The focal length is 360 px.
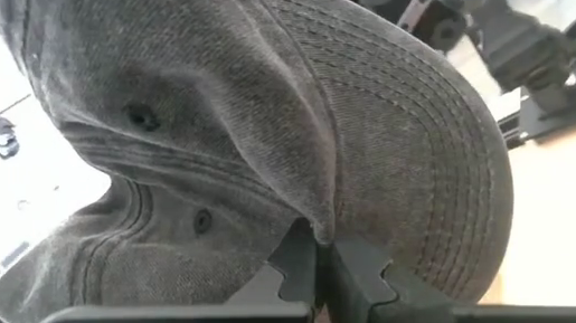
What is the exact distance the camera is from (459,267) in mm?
117

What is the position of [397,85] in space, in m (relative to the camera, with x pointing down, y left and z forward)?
(-0.022, -0.032, 0.106)

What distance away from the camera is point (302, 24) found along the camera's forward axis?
0.333 ft

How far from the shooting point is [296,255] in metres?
0.08

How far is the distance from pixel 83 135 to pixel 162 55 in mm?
44

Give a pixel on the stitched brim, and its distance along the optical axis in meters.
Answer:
(451,160), 0.110 meters

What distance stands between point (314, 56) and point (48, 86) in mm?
79

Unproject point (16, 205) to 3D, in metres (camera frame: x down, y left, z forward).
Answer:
(0.313, 1.948, 2.544)

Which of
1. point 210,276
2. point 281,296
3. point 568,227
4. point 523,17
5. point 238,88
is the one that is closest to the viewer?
point 281,296

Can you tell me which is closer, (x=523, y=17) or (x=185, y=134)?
(x=185, y=134)

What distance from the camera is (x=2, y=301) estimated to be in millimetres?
113

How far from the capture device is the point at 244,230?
0.12 meters

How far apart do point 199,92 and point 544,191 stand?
1.786ft

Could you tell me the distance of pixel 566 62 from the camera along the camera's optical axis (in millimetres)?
495

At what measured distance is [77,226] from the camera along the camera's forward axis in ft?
0.40

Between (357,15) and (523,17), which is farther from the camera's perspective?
(523,17)

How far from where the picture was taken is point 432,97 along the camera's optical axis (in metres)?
0.11

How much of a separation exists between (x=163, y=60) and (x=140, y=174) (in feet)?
0.14
